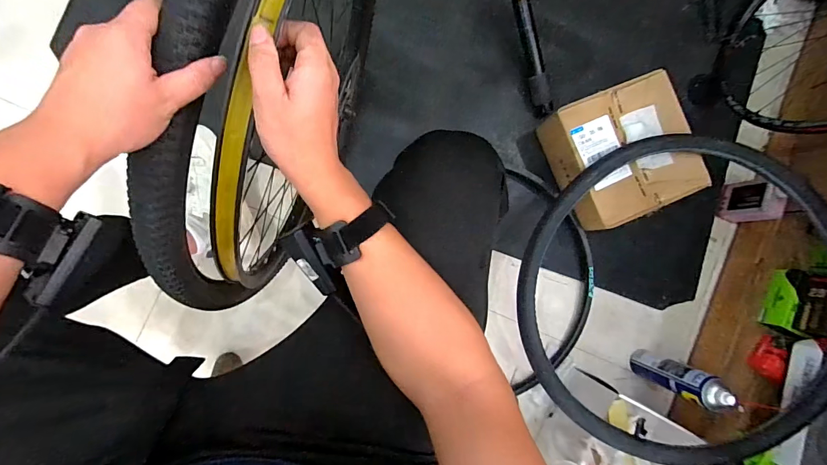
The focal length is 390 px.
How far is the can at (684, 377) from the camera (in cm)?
85.3
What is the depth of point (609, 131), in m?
0.831
